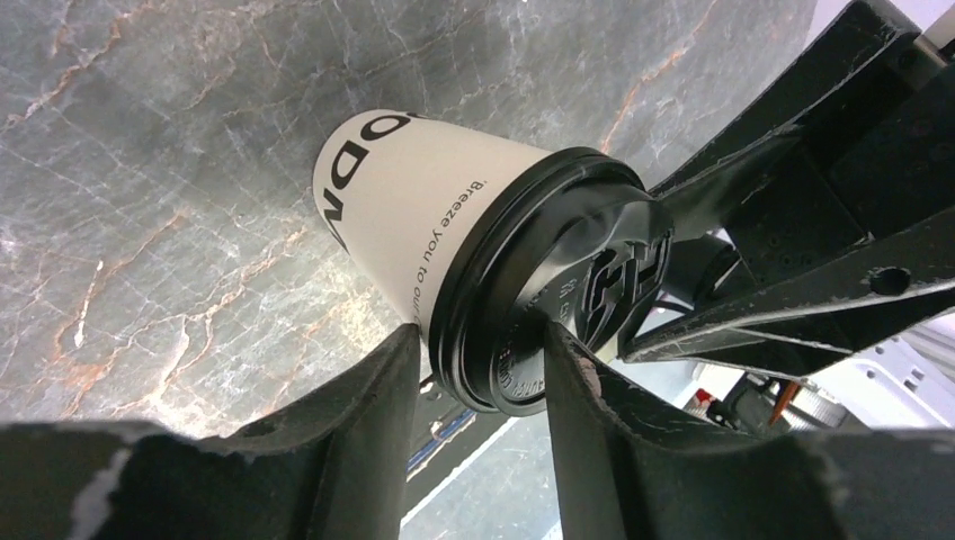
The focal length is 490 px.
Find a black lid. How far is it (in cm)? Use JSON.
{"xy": [562, 253], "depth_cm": 12.3}
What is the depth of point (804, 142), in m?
0.18
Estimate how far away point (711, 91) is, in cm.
40.3
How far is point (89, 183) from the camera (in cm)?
14.9
